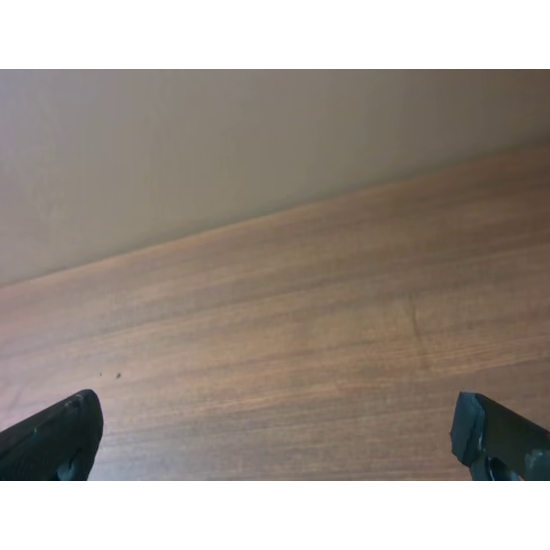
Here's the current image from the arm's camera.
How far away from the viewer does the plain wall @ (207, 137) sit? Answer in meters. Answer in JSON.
{"answer_m": 0.576}
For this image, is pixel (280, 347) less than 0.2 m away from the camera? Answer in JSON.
{"answer": false}
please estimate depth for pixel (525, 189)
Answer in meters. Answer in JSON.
{"answer_m": 0.454}
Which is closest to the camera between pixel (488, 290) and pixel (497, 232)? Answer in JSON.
{"answer": "pixel (488, 290)"}
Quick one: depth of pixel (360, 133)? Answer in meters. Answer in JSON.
{"answer_m": 0.565}
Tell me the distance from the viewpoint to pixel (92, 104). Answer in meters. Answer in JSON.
{"answer_m": 0.552}
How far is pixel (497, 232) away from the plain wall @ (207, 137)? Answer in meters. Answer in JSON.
{"answer_m": 0.423}
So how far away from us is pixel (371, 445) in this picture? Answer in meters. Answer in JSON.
{"answer_m": 0.256}
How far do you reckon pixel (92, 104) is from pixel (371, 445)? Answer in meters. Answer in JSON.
{"answer_m": 0.582}
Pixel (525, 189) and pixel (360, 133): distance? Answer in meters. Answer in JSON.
{"answer_m": 0.240}
